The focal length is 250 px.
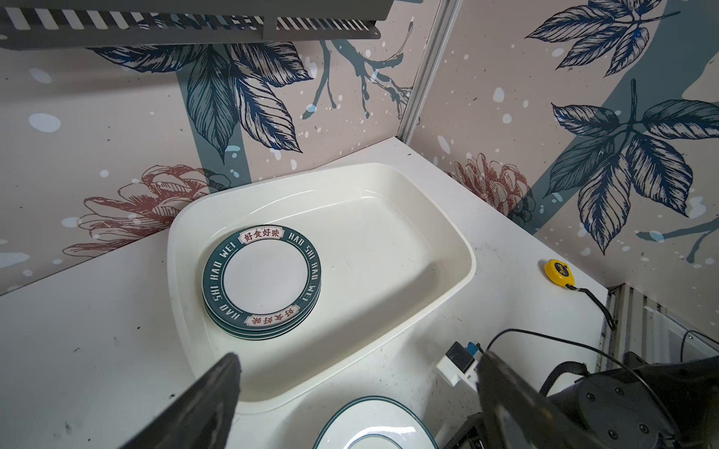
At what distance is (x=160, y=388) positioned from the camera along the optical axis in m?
0.321

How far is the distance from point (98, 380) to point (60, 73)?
0.344m

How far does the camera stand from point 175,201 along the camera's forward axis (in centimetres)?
46.9

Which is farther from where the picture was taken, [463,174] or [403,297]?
[463,174]

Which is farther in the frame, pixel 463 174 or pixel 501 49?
pixel 463 174

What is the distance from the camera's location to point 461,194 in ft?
2.425

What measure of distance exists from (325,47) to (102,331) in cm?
57.4

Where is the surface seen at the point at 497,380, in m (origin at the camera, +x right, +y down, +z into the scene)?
(0.045, 0.049, 0.082)

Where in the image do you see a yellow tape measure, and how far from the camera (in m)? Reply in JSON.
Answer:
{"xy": [559, 272], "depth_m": 0.579}

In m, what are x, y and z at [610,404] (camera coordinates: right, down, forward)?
(0.236, 0.161, 0.235)

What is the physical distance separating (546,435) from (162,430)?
0.307 feet

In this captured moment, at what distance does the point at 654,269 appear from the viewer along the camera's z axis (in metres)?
0.587

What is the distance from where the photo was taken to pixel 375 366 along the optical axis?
0.391 m

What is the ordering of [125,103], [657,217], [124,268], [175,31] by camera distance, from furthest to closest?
[657,217]
[124,268]
[125,103]
[175,31]

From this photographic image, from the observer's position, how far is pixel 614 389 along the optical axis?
242 millimetres

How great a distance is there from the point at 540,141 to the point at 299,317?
68.6 cm

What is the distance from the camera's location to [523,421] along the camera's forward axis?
0.071 metres

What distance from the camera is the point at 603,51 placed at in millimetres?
501
